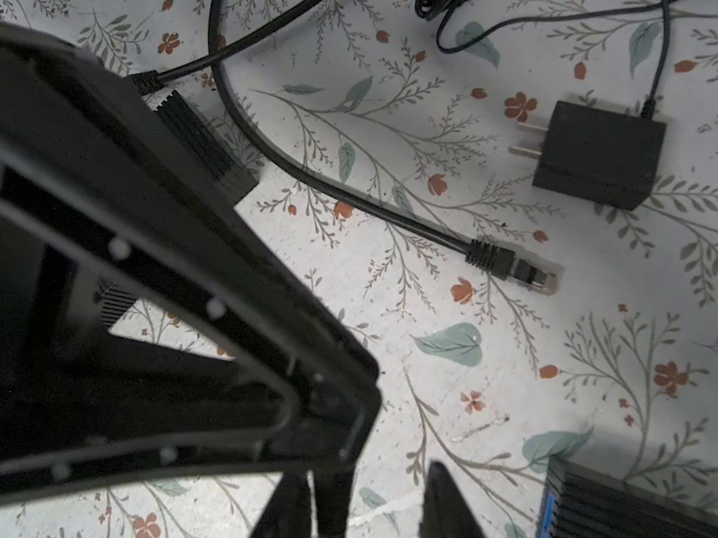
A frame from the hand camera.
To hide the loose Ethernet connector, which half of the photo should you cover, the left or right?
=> Right.
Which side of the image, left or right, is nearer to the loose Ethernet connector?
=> Right.
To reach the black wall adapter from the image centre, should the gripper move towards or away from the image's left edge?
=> Away from.
